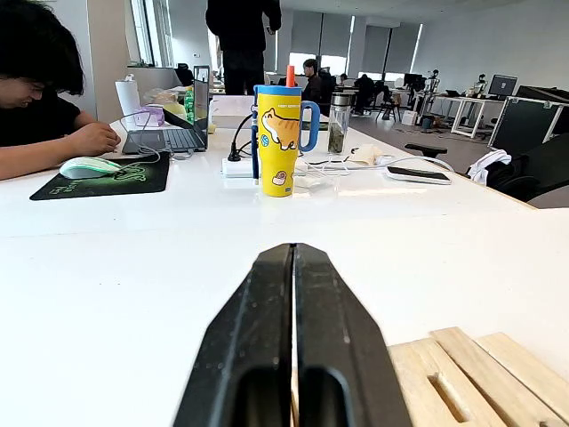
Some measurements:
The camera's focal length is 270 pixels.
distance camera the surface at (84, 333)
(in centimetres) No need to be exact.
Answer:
25
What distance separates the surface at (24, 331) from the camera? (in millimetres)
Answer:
250
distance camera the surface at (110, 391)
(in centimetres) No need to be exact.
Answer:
21
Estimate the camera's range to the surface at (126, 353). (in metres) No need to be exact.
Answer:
0.24
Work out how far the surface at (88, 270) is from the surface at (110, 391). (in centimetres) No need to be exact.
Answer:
18
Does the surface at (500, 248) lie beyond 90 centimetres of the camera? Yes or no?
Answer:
no
